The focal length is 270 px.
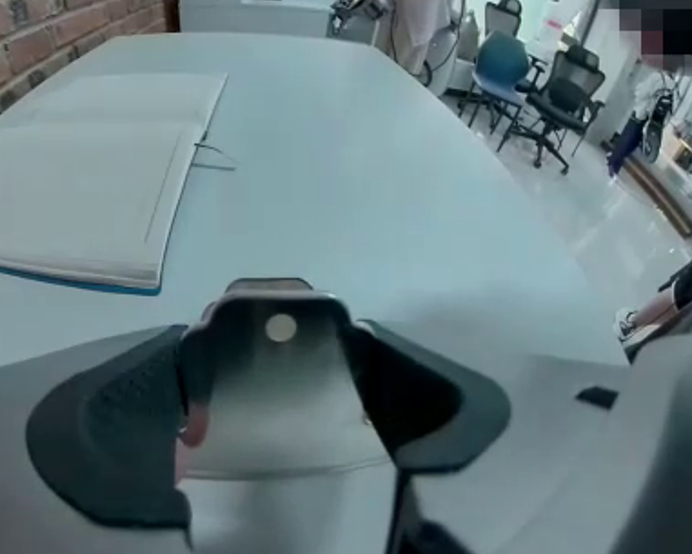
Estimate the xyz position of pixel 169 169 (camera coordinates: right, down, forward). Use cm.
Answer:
(-11.4, -6.6, 14.4)

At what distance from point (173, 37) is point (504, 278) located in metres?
0.642

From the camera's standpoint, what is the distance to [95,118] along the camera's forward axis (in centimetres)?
14.8

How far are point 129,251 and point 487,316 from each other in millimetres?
205

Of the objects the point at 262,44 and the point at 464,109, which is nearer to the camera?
the point at 262,44

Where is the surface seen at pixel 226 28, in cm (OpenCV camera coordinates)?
(-39.4, -88.3, 64.6)

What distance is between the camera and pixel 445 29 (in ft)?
3.412

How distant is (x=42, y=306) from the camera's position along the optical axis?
0.091 meters

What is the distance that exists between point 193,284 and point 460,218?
189 millimetres

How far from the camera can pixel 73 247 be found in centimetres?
10.4

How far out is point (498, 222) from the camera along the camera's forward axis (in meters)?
0.218

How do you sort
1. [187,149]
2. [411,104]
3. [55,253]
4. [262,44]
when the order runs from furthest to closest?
[262,44]
[411,104]
[187,149]
[55,253]

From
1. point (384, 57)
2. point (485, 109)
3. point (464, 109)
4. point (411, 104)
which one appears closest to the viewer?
point (411, 104)

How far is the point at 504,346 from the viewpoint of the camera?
0.160 meters

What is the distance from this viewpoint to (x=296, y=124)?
0.736 feet

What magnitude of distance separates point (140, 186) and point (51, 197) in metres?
0.066

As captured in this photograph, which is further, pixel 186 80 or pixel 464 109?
pixel 464 109

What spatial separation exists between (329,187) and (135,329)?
0.150m

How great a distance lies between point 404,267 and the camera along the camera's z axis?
0.557ft

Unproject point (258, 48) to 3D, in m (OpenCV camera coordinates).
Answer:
(-0.132, -0.383, 0.338)

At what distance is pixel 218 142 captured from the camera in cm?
18.6

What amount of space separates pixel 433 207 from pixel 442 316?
0.088 m

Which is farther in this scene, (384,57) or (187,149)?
(384,57)
